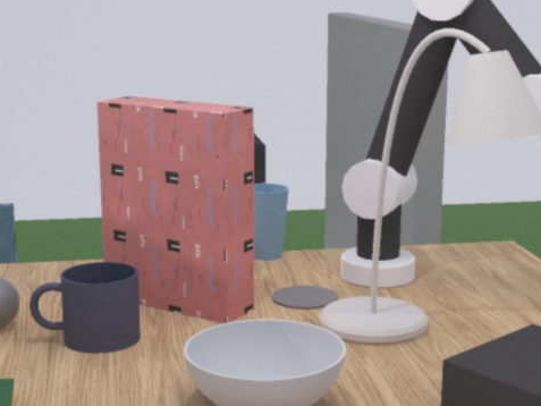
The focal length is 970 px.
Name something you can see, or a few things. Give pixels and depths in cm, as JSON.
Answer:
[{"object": "box", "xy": [531, 387], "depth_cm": 85.2}, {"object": "cup", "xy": [269, 220], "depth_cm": 146.1}]

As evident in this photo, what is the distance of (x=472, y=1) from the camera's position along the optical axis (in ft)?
4.033

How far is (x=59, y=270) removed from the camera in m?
1.434

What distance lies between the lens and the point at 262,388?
901mm

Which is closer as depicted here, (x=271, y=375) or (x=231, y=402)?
(x=231, y=402)

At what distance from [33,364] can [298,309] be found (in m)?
0.351

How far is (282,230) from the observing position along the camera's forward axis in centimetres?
148.2

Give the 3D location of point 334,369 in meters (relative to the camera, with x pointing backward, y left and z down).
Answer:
(-0.933, -0.061, 0.160)

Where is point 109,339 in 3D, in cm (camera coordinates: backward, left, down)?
(-112.1, 18.5, 15.7)

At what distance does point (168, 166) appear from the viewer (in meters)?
1.213

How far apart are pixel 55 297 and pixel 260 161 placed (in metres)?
1.658

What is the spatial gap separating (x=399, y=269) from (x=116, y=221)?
1.291 feet

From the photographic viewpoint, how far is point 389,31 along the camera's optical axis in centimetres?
204.7

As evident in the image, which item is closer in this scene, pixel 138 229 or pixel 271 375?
pixel 271 375

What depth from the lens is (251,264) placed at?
1.246 metres

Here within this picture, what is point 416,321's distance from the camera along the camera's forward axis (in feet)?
3.842

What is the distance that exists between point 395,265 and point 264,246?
22.5 centimetres
